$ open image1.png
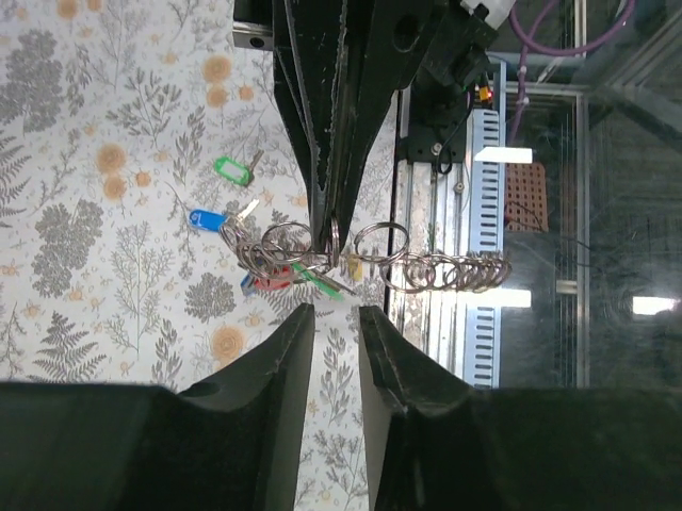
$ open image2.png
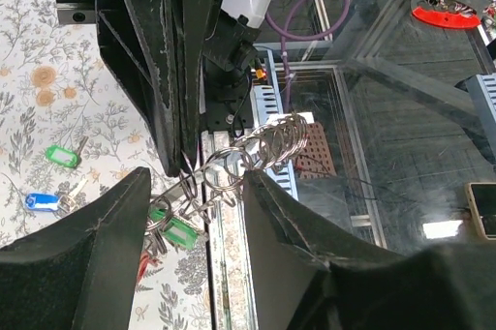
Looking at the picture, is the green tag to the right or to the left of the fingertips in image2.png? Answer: Left
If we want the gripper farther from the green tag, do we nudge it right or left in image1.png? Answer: Right
